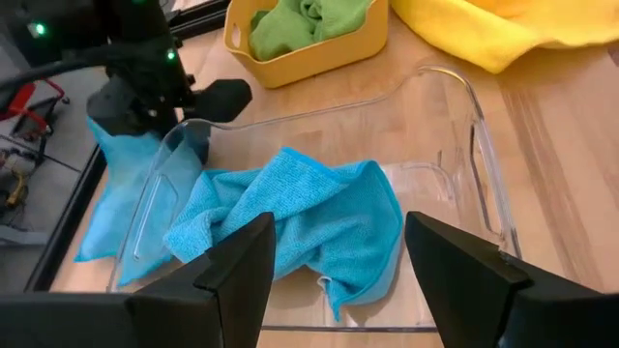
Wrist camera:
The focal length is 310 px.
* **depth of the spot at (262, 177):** 25.8 cm
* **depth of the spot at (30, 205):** 204.8 cm
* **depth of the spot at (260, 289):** 8.8 cm
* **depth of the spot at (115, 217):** 36.7 cm
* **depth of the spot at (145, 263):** 32.0 cm
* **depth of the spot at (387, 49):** 39.3 cm
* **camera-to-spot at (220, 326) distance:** 6.0 cm
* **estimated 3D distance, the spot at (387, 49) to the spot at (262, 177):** 25.0 cm
